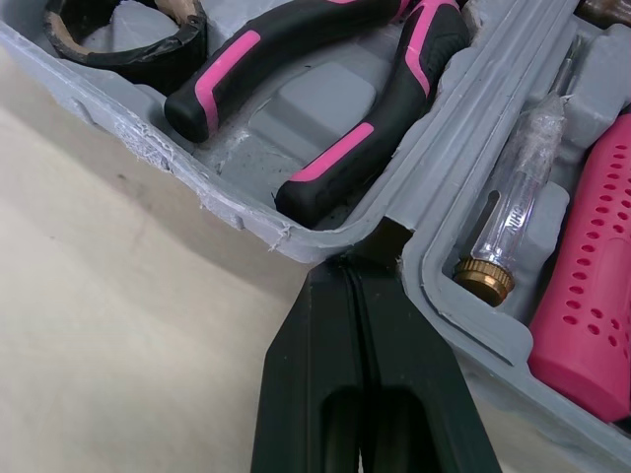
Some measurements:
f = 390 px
In three-dimensional space, how far apart are the tester screwdriver at (512, 221) and the spot at (327, 140)? Measure in mm. Format: JSON Answer: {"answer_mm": 52}
I'd like the distance from the camera to the tester screwdriver at (512, 221). Measure in mm. Format: JSON Answer: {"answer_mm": 99}
how far away is the spot at (436, 203) from the camera in this shot
Measure in mm. Format: JSON Answer: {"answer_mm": 93}
